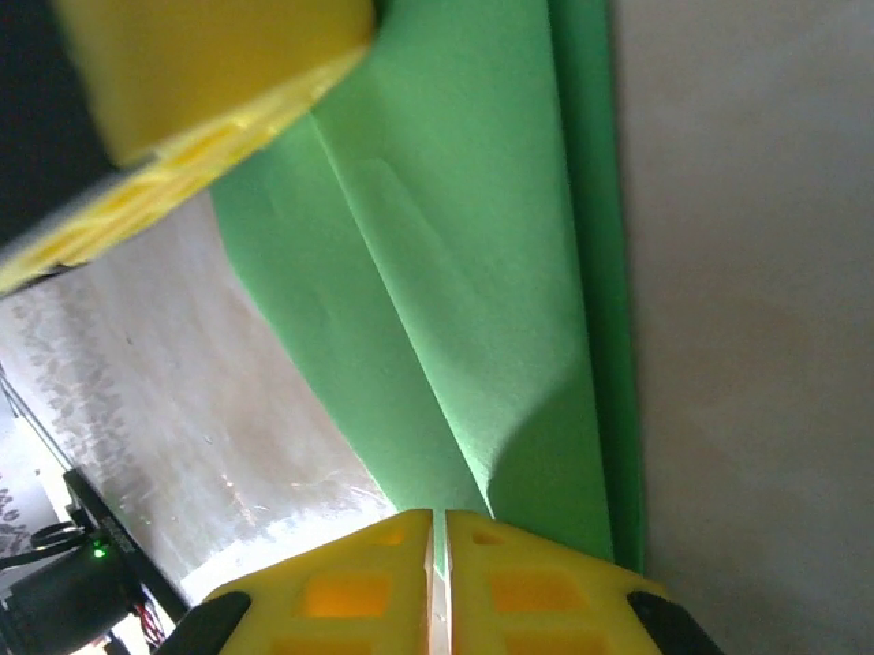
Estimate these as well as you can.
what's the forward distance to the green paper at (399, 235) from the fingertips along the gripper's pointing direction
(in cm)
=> 1.8
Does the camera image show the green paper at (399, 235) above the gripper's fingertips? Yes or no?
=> Yes.
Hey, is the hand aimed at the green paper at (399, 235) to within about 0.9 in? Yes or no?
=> No.
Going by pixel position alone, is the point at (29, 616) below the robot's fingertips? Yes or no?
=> Yes.
